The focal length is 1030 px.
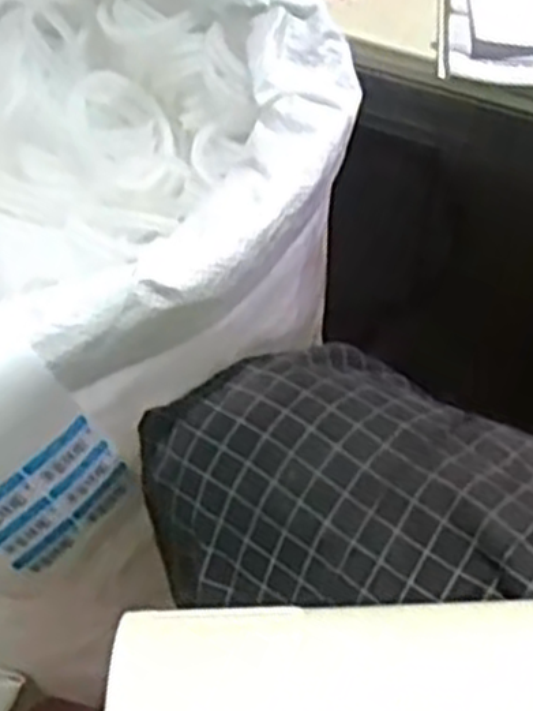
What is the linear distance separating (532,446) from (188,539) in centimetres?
16.3

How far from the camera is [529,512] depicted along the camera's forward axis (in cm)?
43.5

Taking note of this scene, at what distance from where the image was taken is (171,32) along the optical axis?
543 mm

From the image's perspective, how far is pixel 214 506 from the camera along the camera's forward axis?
466 mm

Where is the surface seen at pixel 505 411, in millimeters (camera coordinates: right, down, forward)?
(256, 60, 1118)

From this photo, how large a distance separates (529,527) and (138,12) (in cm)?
32.9

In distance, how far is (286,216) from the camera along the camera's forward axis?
1.491 feet

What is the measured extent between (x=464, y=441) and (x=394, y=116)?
0.233 metres

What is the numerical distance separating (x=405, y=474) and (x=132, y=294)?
140mm

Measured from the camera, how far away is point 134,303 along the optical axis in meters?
0.422

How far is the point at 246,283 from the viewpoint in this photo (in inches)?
17.78

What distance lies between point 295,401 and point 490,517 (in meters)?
0.101

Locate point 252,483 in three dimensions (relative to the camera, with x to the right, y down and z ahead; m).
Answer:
(-0.006, 0.057, 0.460)

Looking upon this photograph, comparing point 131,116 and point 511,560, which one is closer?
point 511,560

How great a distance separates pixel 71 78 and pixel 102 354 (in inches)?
7.64

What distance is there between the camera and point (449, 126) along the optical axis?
60.2cm

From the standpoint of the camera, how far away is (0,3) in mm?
575

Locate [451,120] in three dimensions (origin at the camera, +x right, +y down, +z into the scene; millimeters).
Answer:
(107, -136, 595)

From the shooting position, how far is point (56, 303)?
1.438 ft

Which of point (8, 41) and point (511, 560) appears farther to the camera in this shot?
point (8, 41)
